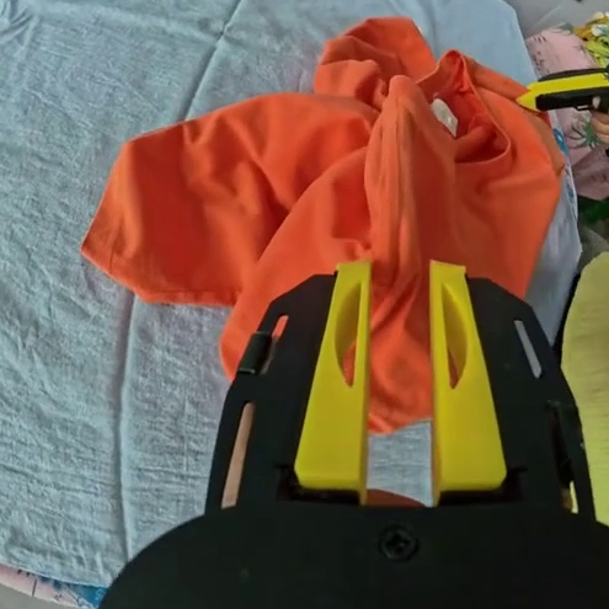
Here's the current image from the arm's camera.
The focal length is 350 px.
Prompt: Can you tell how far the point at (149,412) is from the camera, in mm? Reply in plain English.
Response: Judging by eye, the point at (149,412) is 289 millimetres from the camera.

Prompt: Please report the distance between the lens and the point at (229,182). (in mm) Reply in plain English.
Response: The camera sees the point at (229,182) at a depth of 320 millimetres.

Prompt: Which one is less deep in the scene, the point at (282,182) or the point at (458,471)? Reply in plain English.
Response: From the camera's viewpoint, the closer of the point at (282,182) and the point at (458,471) is the point at (458,471).

